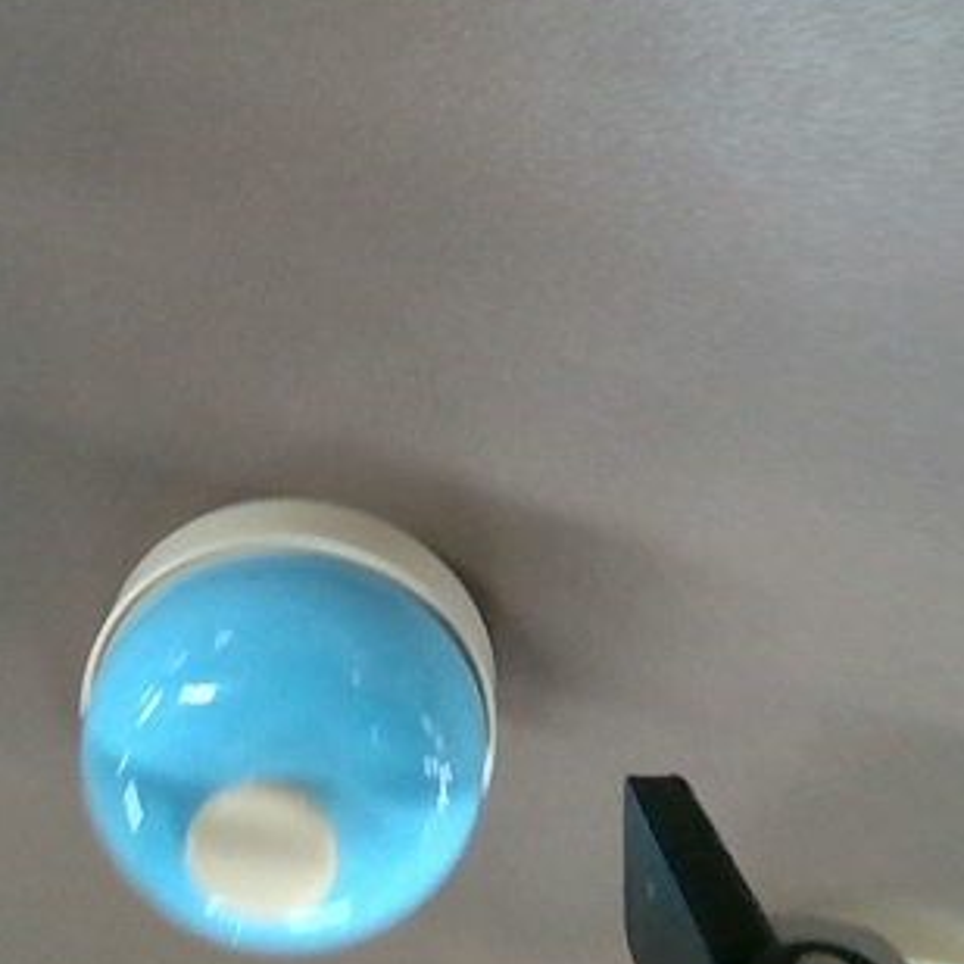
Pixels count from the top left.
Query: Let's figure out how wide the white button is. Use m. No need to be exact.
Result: 0.02 meters.
